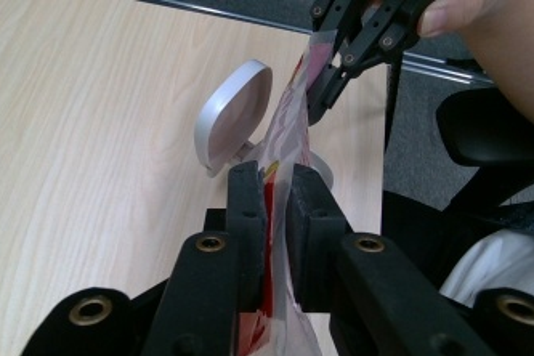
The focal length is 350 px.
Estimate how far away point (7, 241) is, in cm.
34.4
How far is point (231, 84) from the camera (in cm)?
21.4
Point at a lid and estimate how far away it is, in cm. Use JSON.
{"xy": [233, 111], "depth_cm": 22.6}
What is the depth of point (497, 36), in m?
0.301
